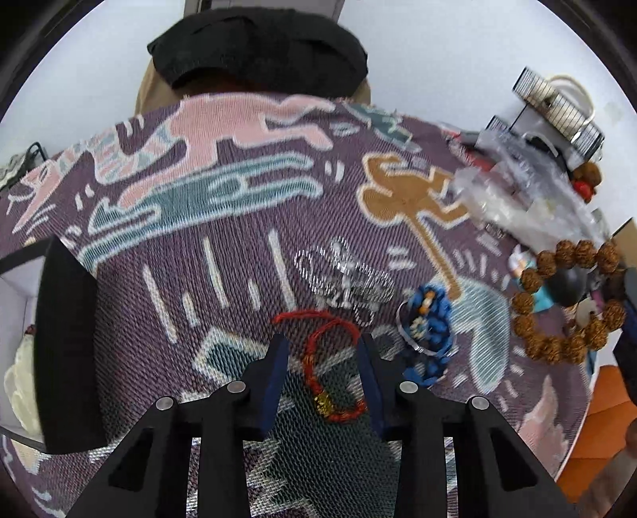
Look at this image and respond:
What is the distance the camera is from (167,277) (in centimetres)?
14.2

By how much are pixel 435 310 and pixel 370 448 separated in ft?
0.34

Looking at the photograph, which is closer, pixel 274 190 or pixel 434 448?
pixel 434 448

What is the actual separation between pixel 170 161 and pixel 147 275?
0.429 ft

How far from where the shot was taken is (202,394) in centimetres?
11.6

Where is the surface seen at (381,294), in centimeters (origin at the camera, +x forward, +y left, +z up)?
(17.4, -4.4, -1.2)

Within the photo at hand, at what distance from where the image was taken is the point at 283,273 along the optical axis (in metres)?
0.16

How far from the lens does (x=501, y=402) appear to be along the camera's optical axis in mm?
149

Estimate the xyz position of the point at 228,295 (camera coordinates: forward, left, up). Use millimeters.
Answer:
(147, 58, -12)

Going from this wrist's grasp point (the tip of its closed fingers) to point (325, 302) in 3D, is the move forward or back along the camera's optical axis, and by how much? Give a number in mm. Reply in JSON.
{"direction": "forward", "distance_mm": 30}

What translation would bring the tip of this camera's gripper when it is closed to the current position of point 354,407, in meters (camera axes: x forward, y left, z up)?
(0.001, -0.021, -0.043)

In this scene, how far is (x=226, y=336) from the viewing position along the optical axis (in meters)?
0.14

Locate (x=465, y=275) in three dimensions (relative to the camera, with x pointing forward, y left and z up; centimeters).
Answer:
(20.6, -13.8, 0.1)

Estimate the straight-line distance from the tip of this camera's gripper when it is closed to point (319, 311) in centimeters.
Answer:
2.9

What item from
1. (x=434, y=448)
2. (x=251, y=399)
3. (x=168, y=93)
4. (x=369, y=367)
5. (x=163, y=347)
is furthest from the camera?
(x=168, y=93)

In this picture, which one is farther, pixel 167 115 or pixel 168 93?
pixel 168 93

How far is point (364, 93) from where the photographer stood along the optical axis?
44.3 cm

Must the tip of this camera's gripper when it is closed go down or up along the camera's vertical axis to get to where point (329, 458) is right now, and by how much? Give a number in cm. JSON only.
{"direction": "down", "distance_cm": 7.0}

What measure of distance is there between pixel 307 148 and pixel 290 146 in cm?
1.8

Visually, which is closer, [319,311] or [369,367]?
[369,367]

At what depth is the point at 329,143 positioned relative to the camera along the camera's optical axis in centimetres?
25.7

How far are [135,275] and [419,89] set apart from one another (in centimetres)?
110.5

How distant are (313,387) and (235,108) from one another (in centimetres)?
30.2

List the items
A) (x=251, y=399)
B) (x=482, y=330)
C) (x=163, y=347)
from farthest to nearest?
(x=482, y=330), (x=163, y=347), (x=251, y=399)

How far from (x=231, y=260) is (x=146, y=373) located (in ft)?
0.31

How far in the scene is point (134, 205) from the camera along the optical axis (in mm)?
161

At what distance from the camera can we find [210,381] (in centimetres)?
12.0
